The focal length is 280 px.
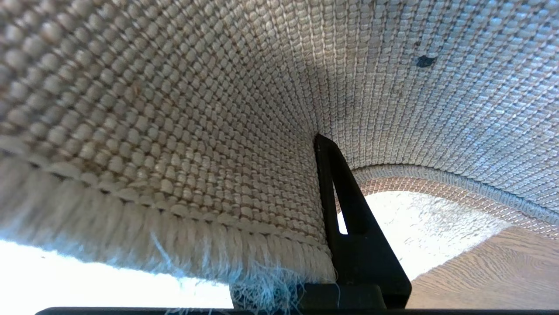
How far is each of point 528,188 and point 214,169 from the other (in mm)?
163

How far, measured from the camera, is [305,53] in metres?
0.100

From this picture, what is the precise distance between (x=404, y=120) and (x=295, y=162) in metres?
0.061

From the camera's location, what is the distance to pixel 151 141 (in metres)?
0.070

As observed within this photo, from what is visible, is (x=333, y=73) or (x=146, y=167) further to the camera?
(x=333, y=73)

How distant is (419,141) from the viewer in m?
0.143

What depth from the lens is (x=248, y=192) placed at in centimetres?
9.0

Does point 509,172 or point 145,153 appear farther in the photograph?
point 509,172

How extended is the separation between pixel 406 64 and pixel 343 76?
0.96 inches

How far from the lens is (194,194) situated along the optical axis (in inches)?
3.01

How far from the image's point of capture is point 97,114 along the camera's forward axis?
6.1cm

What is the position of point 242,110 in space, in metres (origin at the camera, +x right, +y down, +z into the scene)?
(-0.013, -0.018, 0.096)

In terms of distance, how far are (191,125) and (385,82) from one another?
0.081m

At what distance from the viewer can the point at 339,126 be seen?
137 mm

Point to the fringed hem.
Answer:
(183, 227)

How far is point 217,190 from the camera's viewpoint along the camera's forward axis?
0.083 meters

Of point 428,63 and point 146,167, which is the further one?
point 428,63

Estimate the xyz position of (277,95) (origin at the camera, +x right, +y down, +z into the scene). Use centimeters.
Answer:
(0.0, -2.6, 10.8)
